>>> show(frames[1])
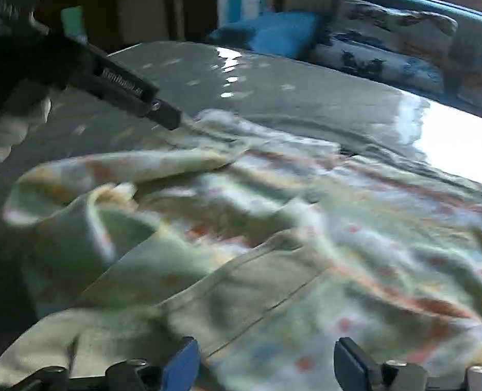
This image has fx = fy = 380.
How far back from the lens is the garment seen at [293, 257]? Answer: 23.9 cm, roughly.
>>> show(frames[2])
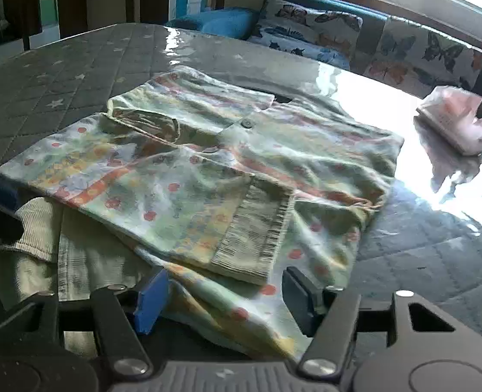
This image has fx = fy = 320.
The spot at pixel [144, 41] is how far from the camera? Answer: Close to 62.2 cm.
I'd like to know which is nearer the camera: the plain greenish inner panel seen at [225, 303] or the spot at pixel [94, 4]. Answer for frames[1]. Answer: The plain greenish inner panel seen at [225, 303] is closer.
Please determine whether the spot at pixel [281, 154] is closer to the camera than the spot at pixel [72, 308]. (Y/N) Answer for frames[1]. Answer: N
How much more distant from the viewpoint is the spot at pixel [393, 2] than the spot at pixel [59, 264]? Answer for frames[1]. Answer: I'd say 137.8 cm.
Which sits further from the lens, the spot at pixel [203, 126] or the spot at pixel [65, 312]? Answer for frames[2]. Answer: That's the spot at pixel [203, 126].
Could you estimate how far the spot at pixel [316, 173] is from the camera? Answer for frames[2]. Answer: It's roughly 29.7 cm from the lens.
